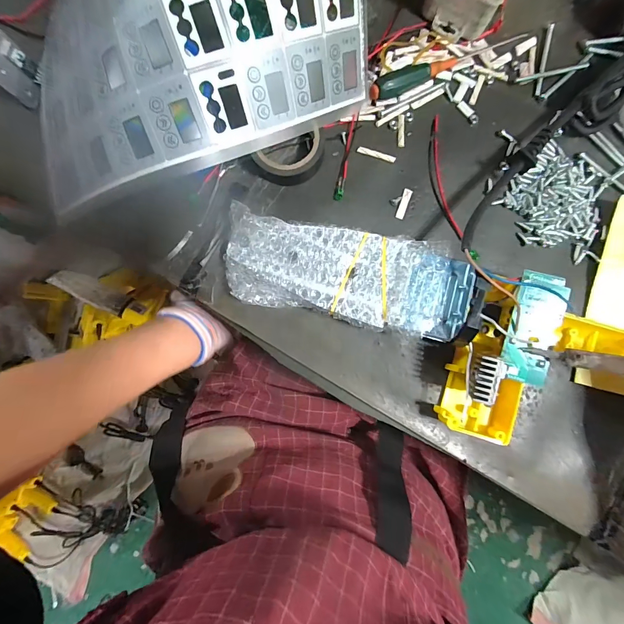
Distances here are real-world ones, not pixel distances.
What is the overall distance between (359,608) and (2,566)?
0.636 feet

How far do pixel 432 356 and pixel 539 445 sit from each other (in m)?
0.111

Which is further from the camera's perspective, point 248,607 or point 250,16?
point 250,16

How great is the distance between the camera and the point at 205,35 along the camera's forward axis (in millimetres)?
196

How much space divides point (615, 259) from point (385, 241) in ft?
0.611

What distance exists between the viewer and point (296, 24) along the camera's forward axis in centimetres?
21.0

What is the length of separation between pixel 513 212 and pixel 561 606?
52.49 inches

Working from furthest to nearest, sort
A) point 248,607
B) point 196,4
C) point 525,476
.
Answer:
point 525,476, point 196,4, point 248,607

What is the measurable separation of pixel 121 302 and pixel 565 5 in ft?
3.089

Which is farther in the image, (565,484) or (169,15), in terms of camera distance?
(565,484)

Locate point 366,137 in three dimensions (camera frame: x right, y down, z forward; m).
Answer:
(0.045, -0.143, 0.271)

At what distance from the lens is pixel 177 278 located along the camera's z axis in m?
0.264

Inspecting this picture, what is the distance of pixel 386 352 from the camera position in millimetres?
264

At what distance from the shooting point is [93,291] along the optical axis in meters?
0.827

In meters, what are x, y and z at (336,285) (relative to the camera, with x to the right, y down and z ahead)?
(0.018, -0.020, 0.242)

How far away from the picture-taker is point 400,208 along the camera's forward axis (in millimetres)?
268

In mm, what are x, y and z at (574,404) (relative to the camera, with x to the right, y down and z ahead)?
(211, 74, 266)

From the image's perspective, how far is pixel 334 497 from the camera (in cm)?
29.1

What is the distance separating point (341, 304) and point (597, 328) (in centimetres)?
19.2

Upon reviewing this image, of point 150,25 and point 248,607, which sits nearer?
point 248,607

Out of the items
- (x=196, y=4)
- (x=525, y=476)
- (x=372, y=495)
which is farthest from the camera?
(x=372, y=495)

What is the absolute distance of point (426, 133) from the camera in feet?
0.899

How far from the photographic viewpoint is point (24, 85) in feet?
0.846
